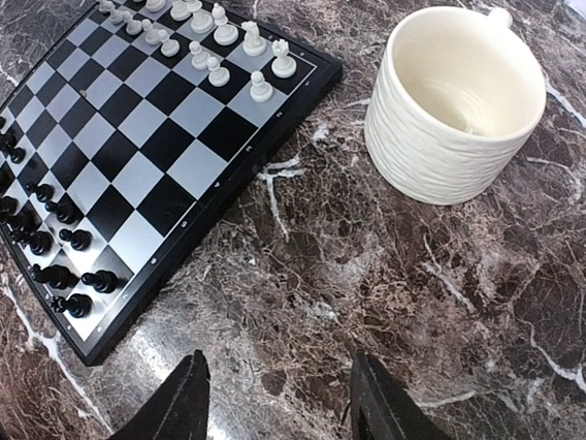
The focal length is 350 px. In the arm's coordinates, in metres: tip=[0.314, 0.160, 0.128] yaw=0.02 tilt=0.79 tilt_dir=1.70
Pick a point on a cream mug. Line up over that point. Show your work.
Cream mug: at (458, 99)
Going straight down, the gripper lands at: (301, 340)
Gap right in the picture ≈ 0.116 m
Gap up in the picture ≈ 0.153 m
Picture right, in the arm's axes = (cos(yaw), sin(yaw)) = (cos(0.02), sin(0.02)) = (1.000, 0.020)
Picture up, in the arm's axes = (-sin(yaw), cos(yaw)) = (-0.020, 1.000)
Move = gap right · picture right + gap up · picture up = 0.116 · (1.000, 0.020) + 0.153 · (-0.020, 1.000) = (0.113, 0.155) m
New position = tip + move = (0.314, 0.160) + (0.113, 0.155) = (0.427, 0.315) m
Length of the move = √(0.113² + 0.155²) = 0.192 m
Lined up before moving (within 0.02 m)? 0.192 ≥ 0.02, so no
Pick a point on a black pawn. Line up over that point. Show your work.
Black pawn: at (103, 280)
Going straight down, the gripper lands at: (301, 340)
Gap right in the picture ≈ -0.128 m
Gap up in the picture ≈ 0.033 m
Picture right, in the arm's axes = (cos(yaw), sin(yaw)) = (cos(0.02), sin(0.02)) = (1.000, 0.020)
Picture up, in the arm's axes = (-sin(yaw), cos(yaw)) = (-0.020, 1.000)
Move = gap right · picture right + gap up · picture up = -0.128 · (1.000, 0.020) + 0.033 · (-0.020, 1.000) = (-0.129, 0.030) m
New position = tip + move = (0.314, 0.160) + (-0.129, 0.030) = (0.185, 0.190) m
Length of the move = √((-0.129)² + 0.030²) = 0.132 m
Lined up before moving (within 0.02 m)? 0.132 ≥ 0.02, so no
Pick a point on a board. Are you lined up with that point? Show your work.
Board: at (151, 150)
Going straight down, the gripper lands at: (301, 340)
Gap right in the picture ≈ -0.104 m
Gap up in the picture ≈ 0.127 m
Picture right, in the arm's axes = (cos(yaw), sin(yaw)) = (cos(0.02), sin(0.02)) = (1.000, 0.020)
Picture up, in the arm's axes = (-sin(yaw), cos(yaw)) = (-0.020, 1.000)
Move = gap right · picture right + gap up · picture up = -0.104 · (1.000, 0.020) + 0.127 · (-0.020, 1.000) = (-0.107, 0.125) m
New position = tip + move = (0.314, 0.160) + (-0.107, 0.125) = (0.207, 0.285) m
Length of the move = √((-0.107)² + 0.125²) = 0.165 m
Lined up (within 0.02 m)? 0.165 ≥ 0.02, so no
